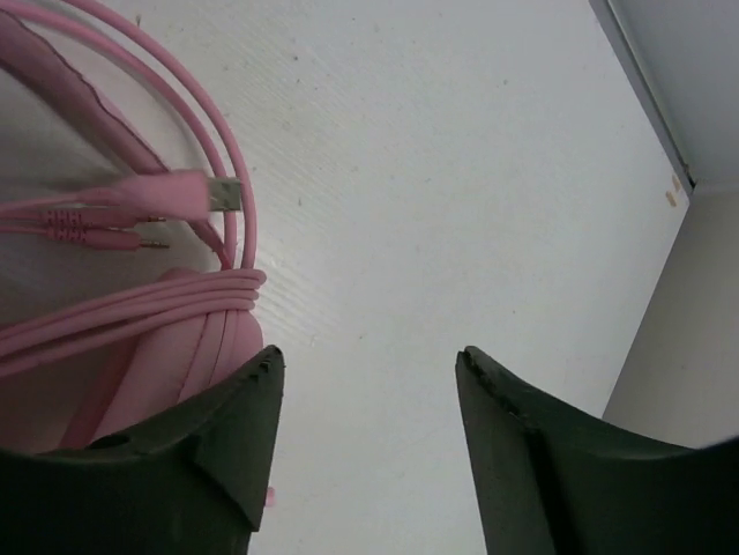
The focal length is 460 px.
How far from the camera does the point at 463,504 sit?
0.38 m

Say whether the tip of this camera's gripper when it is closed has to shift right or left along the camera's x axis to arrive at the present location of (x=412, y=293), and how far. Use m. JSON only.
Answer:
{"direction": "right", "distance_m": 0.027}

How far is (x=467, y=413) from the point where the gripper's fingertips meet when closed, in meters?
0.04

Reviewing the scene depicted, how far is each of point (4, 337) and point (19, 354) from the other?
11 mm

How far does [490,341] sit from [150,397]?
26.8 cm

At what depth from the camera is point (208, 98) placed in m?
0.21

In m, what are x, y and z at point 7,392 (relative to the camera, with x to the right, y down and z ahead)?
(-0.152, 0.046, 0.185)

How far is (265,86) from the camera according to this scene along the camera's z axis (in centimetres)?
22.6

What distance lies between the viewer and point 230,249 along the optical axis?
220mm

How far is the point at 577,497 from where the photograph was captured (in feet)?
0.19

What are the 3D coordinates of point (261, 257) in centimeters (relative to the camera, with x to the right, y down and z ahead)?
(-6.0, -1.2, 24.0)

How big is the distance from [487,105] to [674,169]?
32.1cm

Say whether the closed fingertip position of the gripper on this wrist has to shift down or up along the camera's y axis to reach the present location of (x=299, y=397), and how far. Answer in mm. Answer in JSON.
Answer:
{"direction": "down", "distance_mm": 45}

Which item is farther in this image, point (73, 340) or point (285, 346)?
point (285, 346)

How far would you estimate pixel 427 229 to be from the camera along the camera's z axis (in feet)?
0.99

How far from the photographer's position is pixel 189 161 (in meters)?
0.21

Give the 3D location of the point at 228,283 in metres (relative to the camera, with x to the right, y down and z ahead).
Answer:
(-0.054, 0.001, 0.167)

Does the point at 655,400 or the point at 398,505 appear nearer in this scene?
the point at 398,505

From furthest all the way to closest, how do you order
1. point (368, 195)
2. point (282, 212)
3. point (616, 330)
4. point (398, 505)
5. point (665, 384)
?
point (665, 384), point (616, 330), point (398, 505), point (368, 195), point (282, 212)

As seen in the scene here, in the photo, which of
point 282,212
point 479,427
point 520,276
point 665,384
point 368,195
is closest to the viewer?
point 479,427

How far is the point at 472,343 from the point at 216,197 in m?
0.24

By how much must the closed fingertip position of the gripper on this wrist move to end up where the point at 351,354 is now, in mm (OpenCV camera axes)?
(-13, 23, 135)

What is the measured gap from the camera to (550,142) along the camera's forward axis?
0.36m

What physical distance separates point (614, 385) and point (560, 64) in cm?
34.0

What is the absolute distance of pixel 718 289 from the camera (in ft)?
1.70

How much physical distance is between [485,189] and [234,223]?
0.19 meters

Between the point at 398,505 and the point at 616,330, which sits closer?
the point at 398,505
